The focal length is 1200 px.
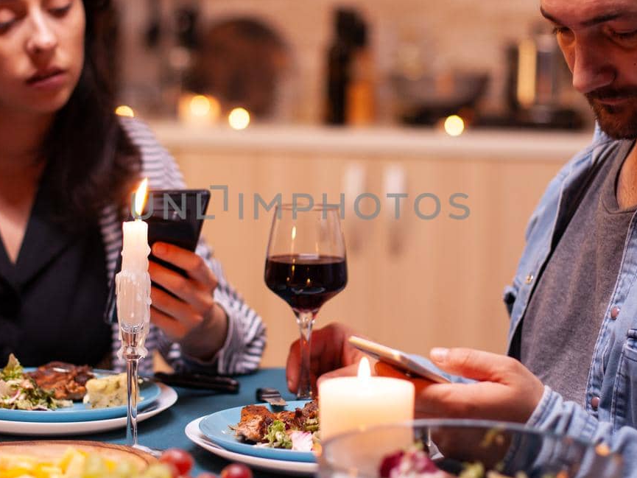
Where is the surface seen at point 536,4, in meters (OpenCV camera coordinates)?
(0.80, -0.86, 4.39)

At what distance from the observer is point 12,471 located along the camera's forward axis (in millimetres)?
1170

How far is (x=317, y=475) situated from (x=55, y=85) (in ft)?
3.89

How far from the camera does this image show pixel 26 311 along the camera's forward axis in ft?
6.68

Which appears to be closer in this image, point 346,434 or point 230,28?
point 346,434

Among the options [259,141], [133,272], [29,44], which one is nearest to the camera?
[133,272]

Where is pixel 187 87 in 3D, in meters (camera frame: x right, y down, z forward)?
(-0.50, -0.58, 4.59)

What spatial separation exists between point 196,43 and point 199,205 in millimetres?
3173

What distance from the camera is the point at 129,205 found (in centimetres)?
214

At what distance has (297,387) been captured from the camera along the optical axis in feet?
5.10

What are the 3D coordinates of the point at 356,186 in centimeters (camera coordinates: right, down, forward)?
(12, -17, 390)

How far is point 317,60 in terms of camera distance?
4.60 metres

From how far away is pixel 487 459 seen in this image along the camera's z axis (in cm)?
108

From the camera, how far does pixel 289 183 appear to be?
3995mm

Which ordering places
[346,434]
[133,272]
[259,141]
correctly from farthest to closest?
[259,141] → [133,272] → [346,434]

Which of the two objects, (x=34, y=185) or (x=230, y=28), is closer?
(x=34, y=185)

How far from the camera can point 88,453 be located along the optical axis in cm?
127

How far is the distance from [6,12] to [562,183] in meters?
1.00

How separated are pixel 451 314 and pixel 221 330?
2.17 metres

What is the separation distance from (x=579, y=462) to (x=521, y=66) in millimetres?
3421

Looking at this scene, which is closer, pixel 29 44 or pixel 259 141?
pixel 29 44

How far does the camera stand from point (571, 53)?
150 cm

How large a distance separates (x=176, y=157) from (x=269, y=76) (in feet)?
2.27
